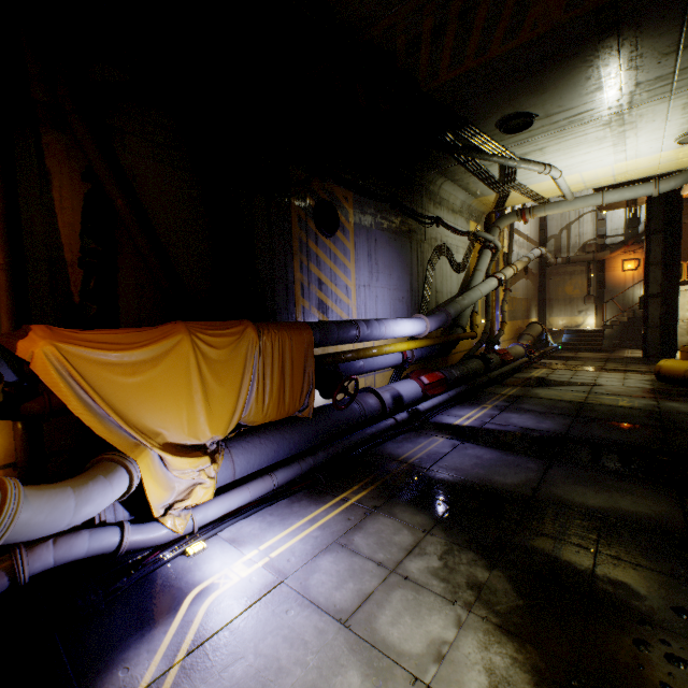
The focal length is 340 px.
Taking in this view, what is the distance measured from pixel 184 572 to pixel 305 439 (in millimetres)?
2658

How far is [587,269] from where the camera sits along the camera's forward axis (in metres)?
23.4

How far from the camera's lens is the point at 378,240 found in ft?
31.4

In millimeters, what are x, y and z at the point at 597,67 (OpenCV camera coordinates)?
(4919, -5378, 6684)

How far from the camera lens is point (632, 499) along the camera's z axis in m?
4.46

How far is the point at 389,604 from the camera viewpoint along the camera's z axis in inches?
117

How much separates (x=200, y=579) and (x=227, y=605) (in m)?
0.48

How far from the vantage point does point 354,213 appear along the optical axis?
872cm

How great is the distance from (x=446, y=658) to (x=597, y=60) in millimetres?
9534

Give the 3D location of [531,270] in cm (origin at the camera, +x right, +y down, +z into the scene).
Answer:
(1287, -505, 2359)

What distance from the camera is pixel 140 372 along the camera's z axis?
3775 mm

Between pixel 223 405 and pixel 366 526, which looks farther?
pixel 223 405

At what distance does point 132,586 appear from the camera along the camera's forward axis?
10.8 ft

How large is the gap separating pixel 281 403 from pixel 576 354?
1958 centimetres

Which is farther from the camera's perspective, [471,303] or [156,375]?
[471,303]

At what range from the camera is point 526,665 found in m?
2.41

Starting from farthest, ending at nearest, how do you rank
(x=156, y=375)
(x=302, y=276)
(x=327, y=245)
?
(x=327, y=245) → (x=302, y=276) → (x=156, y=375)

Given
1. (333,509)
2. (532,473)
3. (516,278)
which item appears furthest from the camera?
(516,278)

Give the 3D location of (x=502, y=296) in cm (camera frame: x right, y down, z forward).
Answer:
(856, -258, 1858)

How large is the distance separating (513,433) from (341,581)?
515cm

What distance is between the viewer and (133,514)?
12.6 ft

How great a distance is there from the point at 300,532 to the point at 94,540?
203cm

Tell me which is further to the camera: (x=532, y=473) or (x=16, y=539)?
(x=532, y=473)
